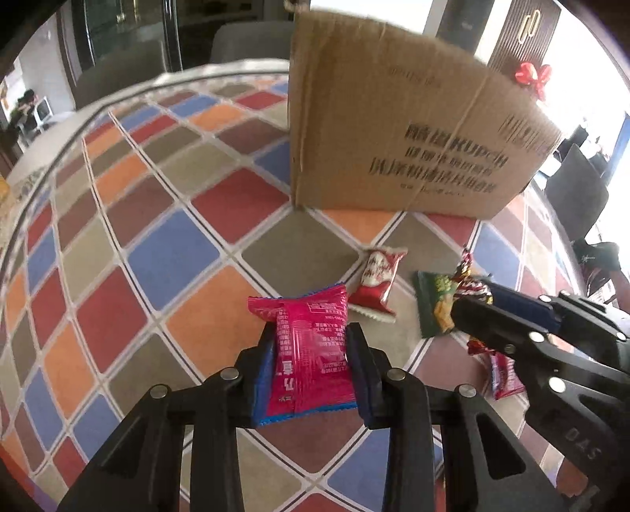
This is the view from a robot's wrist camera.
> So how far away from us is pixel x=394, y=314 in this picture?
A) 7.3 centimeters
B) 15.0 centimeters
B)
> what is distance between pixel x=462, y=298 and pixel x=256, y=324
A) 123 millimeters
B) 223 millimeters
A)
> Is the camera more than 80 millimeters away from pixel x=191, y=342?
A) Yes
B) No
A)
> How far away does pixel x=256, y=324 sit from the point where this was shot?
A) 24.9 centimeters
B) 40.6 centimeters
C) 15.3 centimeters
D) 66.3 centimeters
C)
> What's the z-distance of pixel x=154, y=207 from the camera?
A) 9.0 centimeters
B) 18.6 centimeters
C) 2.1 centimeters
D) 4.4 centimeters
B)
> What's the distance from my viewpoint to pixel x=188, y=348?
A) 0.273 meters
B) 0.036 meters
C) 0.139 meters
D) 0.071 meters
C)
